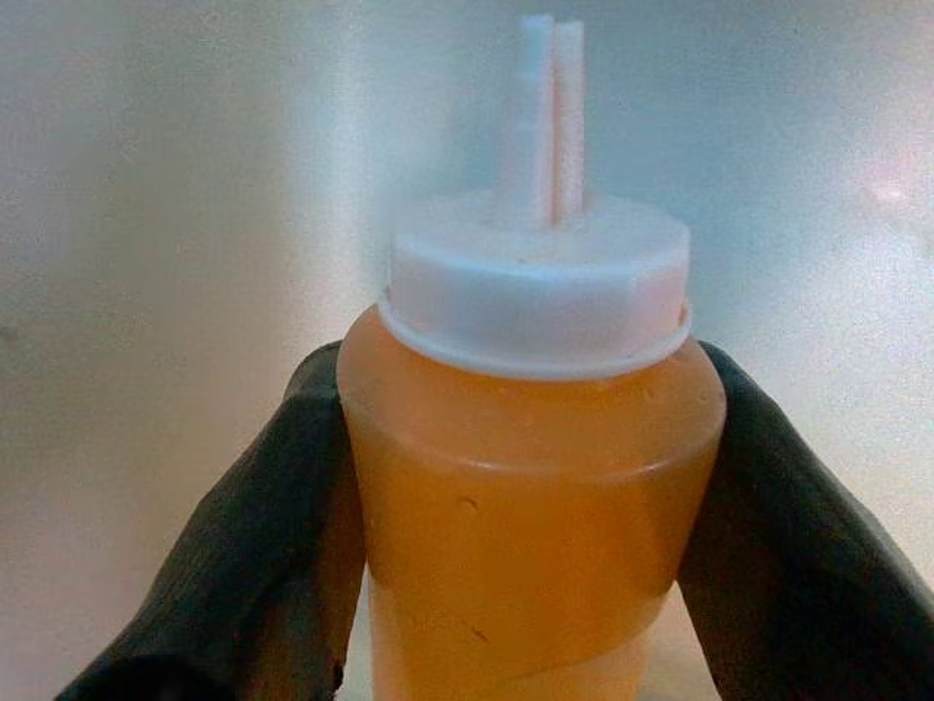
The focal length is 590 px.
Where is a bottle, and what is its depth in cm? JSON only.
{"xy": [533, 400], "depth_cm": 6.1}
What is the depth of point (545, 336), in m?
0.057
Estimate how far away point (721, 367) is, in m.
0.073
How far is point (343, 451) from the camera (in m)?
0.064
